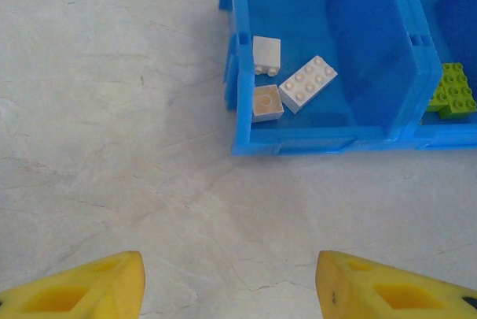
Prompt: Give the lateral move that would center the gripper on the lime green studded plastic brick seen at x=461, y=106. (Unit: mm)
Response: 260 mm to the right

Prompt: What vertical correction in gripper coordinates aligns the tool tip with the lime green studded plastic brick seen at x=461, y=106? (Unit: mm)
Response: 32 mm down

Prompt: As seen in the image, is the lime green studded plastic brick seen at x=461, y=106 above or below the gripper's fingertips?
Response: above

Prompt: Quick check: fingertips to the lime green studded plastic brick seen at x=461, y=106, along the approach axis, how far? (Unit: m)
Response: 0.258 m

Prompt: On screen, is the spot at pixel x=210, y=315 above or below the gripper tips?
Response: below

